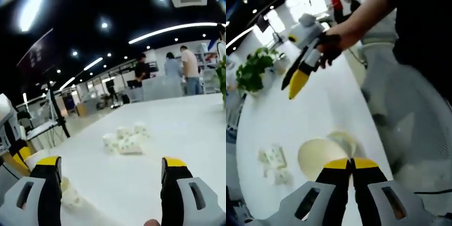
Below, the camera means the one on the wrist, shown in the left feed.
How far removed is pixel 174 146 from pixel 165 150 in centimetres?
4.1

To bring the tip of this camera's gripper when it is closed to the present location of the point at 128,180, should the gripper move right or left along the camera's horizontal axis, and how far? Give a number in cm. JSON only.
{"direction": "right", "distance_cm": 3.7}

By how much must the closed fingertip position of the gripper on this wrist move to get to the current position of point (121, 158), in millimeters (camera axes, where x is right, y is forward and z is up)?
(23, 218, -112)

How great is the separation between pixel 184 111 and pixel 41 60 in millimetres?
1082

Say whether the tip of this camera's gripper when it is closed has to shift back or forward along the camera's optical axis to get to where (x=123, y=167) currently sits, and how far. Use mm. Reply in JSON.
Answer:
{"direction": "forward", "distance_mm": 167}

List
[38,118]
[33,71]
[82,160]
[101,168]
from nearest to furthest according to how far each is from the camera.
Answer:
[101,168] → [82,160] → [33,71] → [38,118]

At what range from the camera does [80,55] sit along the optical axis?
3.544 m

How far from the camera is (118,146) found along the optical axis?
0.364 m

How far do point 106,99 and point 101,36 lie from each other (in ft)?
11.047

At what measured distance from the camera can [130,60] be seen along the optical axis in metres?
4.973

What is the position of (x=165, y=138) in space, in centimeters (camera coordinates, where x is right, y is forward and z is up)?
(21.9, 36.6, -10.6)

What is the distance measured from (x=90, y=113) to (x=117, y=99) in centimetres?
161.0

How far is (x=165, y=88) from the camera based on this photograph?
3.249 ft

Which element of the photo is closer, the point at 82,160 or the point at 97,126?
the point at 82,160

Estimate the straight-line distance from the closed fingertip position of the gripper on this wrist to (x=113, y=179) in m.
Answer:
0.192

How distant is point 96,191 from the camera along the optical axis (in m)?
0.220

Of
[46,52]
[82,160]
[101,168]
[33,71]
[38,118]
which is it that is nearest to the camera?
[101,168]

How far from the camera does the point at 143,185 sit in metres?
0.202

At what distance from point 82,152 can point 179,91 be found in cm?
106.8

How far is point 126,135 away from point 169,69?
7.378ft

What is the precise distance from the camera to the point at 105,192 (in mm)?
211

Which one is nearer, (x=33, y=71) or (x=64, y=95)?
(x=33, y=71)

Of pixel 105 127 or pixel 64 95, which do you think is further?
pixel 64 95

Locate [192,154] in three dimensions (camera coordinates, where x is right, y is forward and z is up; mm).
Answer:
(253, 221, -130)

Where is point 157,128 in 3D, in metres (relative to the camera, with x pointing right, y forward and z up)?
(0.228, 0.473, -0.078)

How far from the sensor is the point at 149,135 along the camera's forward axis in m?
0.435

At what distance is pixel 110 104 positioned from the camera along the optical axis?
5.378 meters
